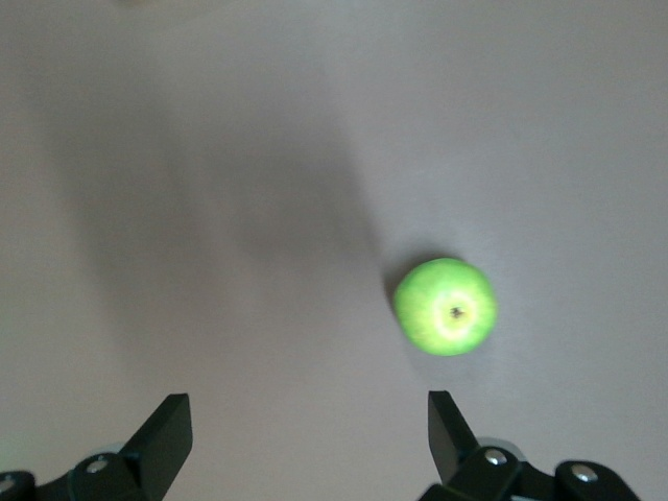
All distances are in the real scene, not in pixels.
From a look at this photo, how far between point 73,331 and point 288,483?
26.2 centimetres

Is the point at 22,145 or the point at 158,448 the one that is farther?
the point at 22,145

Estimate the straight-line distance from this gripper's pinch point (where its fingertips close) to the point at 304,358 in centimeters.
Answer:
21.5

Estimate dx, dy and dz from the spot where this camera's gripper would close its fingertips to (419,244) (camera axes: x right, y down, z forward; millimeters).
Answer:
(83, -66, 194)

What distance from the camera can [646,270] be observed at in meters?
0.334

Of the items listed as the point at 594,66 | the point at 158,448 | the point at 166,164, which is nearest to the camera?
the point at 158,448

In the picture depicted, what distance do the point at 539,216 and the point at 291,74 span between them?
25.2 cm

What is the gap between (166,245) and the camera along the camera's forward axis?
15.27 inches

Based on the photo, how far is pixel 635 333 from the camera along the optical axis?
0.337 metres

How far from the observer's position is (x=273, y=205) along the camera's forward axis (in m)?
0.373

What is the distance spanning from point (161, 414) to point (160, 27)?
38.2cm

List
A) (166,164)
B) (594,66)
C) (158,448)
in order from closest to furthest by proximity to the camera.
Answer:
(158,448), (594,66), (166,164)

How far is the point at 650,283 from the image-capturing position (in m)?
0.334

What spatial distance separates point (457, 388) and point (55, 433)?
405mm

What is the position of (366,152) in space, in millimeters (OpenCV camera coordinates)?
(27, -88, 360)

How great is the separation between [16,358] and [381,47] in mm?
475

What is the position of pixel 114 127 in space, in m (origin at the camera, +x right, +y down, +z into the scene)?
(-0.217, -0.121, 0.390)

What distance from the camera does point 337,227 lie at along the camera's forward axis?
1.202ft

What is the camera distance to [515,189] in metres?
0.345

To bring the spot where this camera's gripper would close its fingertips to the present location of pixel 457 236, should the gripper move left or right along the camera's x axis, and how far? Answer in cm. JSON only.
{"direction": "right", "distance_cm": 11.6}

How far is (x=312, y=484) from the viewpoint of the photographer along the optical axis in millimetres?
378

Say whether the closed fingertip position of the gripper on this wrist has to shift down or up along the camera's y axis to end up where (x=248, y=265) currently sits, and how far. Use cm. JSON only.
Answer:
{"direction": "up", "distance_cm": 4.7}

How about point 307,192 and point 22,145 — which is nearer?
point 307,192

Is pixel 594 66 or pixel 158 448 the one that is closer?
pixel 158 448

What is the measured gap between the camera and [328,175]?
366mm

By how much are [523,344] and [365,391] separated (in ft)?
0.476

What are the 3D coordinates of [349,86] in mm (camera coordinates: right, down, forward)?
(11, -148, 360)
